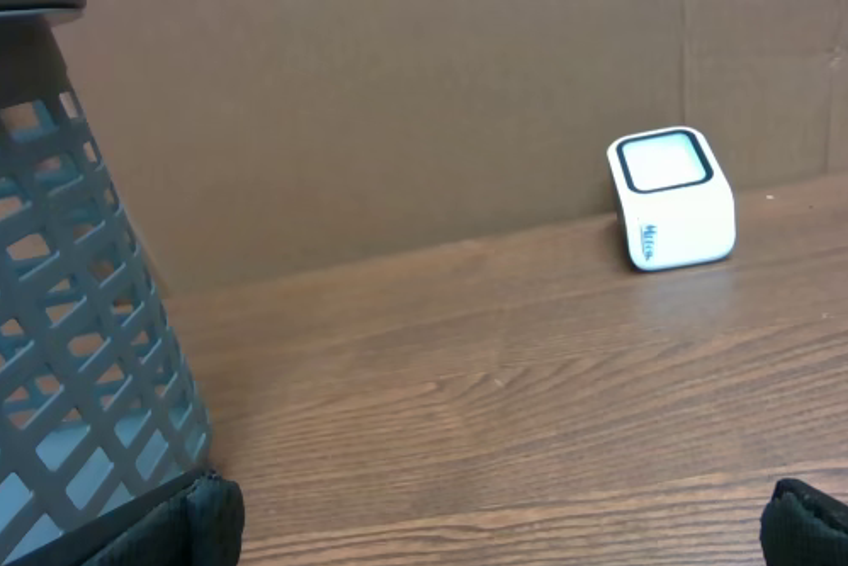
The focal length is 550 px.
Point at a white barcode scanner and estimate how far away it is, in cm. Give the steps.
Pixel: (677, 204)
Edges: (618, 209), (728, 186)
Size in the image = sqrt((728 - 618)^2 + (209 - 186)^2) = 112 px
True size: about 9.1 cm
Distance = focal length * true size / size in the image = 550 * 9.1 / 112 = 44.7 cm
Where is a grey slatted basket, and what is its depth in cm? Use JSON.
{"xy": [80, 427], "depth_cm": 23.6}
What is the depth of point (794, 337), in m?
0.372
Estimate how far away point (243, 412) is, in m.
0.428
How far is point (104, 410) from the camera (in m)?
0.249
